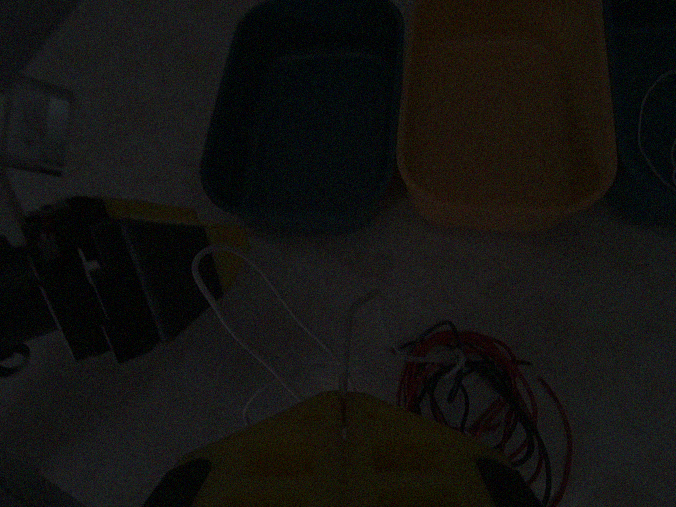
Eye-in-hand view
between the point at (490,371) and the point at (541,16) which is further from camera The point at (541,16).
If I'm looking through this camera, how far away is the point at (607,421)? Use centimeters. 30.5 cm.
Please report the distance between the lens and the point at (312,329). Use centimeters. 35.8 cm.
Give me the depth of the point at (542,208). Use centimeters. 30.0 cm.
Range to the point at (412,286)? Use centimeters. 36.0 cm.
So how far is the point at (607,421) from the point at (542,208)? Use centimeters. 16.6 cm.
